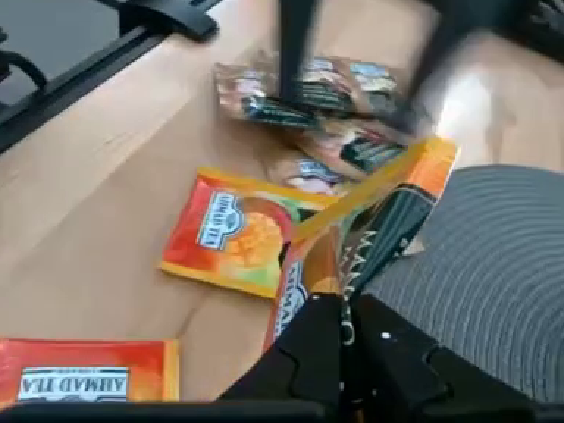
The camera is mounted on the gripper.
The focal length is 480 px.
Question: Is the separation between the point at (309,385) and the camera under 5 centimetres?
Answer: No

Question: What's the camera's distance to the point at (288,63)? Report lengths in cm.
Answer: 12.8 centimetres

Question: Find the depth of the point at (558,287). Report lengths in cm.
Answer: 24.9 centimetres

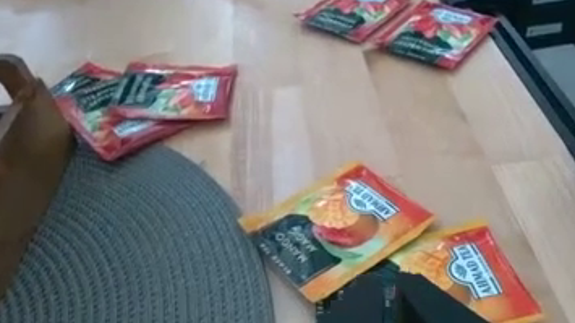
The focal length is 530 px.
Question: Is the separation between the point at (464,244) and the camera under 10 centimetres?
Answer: No

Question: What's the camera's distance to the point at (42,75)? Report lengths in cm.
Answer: 41.7 centimetres

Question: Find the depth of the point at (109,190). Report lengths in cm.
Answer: 30.1 centimetres

